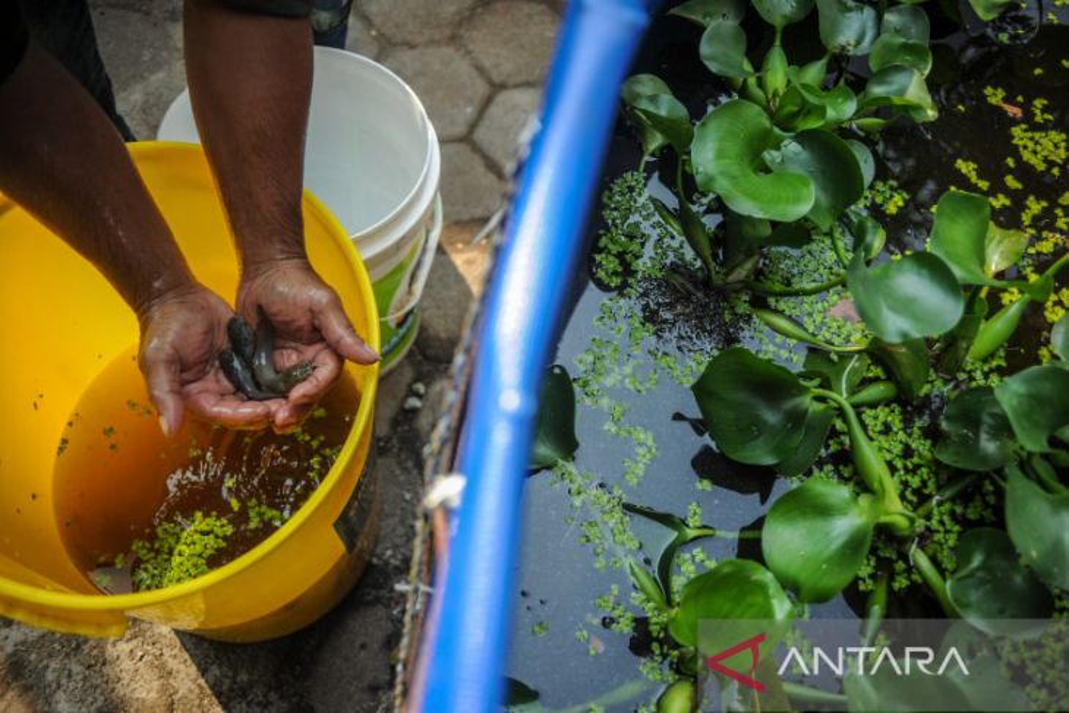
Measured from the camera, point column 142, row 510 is 1.43 m away.
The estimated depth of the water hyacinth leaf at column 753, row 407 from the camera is 1.28 m.
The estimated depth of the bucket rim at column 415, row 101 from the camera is 1.46 m.
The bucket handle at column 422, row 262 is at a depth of 1.51 m.
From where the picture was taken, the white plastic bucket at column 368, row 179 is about 1.59 m away.
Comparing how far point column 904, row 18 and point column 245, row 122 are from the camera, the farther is point column 904, row 18.
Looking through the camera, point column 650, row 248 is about 1.41 m away.
